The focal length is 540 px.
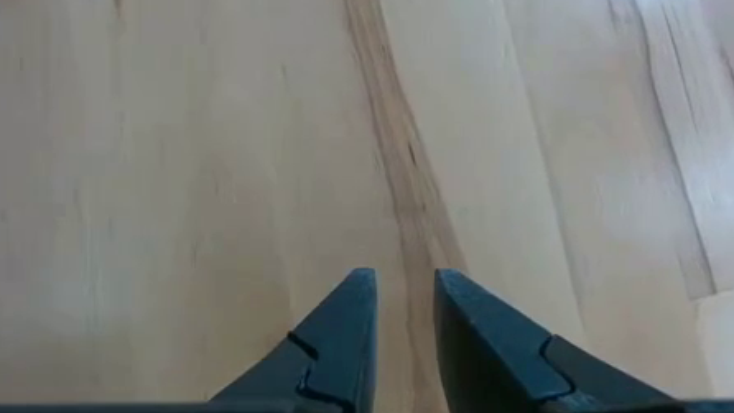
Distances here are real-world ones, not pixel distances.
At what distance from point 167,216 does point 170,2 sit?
6.1 cm

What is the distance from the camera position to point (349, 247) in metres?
0.152

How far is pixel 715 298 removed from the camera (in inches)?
7.32

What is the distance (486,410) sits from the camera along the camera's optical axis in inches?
2.91

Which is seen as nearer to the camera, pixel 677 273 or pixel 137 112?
pixel 137 112

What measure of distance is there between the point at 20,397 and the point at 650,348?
181 millimetres

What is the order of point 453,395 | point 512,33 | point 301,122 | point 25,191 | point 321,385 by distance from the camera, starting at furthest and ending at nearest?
point 512,33
point 301,122
point 25,191
point 453,395
point 321,385

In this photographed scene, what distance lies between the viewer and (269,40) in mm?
156

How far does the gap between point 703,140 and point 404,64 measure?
0.118m

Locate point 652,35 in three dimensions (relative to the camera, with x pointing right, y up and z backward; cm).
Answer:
(10.6, 6.3, -19.8)

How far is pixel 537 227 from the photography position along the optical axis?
17.0 cm

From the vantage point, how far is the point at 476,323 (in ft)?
0.258

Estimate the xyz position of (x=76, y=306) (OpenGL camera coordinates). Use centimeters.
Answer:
(-7.1, -2.4, -13.0)

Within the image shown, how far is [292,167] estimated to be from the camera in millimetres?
151

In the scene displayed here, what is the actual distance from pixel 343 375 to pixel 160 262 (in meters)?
0.087

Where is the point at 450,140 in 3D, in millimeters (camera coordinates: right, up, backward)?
(26, 20, -167)

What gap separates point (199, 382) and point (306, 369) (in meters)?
0.081

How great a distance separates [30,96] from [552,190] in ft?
0.500

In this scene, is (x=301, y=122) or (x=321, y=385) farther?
(x=301, y=122)

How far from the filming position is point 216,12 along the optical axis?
0.153 metres

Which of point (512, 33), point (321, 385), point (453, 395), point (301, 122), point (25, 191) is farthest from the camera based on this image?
point (512, 33)

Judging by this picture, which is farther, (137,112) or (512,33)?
(512,33)

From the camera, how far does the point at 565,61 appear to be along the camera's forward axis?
18.5 cm
